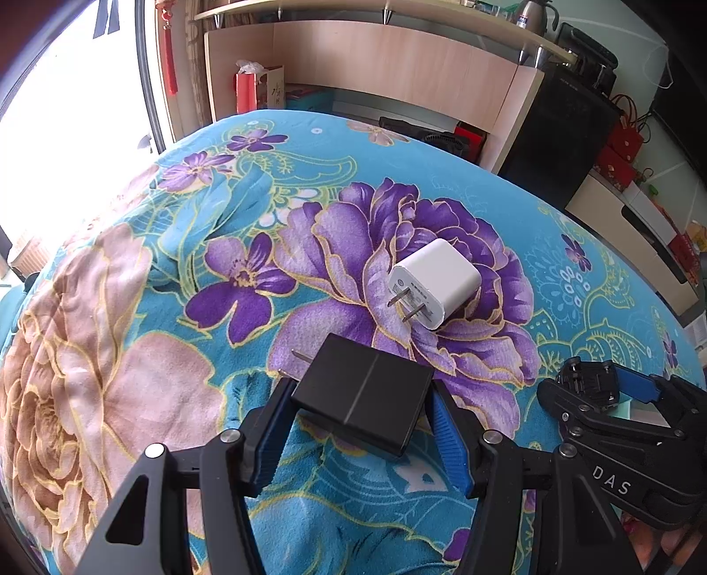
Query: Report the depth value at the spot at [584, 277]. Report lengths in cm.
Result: About 20.2 cm.
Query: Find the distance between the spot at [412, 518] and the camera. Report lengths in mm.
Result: Around 101 mm.
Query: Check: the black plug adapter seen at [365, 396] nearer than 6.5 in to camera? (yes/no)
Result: yes
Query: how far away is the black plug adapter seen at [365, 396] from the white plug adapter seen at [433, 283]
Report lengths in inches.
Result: ~2.9 in
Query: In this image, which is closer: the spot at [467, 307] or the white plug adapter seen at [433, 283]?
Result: The closer one is the white plug adapter seen at [433, 283].
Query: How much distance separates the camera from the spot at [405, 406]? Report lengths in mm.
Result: 102 mm or so.
